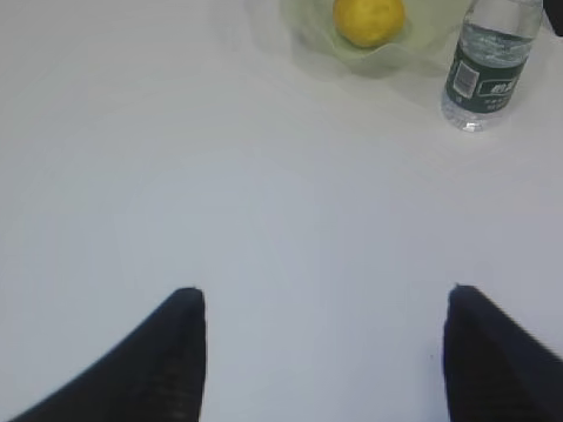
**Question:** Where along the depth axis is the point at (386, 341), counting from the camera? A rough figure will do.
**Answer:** 17 in

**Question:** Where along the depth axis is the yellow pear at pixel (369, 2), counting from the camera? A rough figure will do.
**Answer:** 22 in

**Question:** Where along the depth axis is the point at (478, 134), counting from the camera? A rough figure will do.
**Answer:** 21 in

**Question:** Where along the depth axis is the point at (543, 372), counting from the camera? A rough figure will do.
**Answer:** 3 in

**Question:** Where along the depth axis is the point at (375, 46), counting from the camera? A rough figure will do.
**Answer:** 23 in

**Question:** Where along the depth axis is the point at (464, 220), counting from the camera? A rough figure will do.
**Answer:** 19 in

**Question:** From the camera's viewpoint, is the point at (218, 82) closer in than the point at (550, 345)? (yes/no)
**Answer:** no

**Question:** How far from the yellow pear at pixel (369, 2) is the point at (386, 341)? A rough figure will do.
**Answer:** 13 in

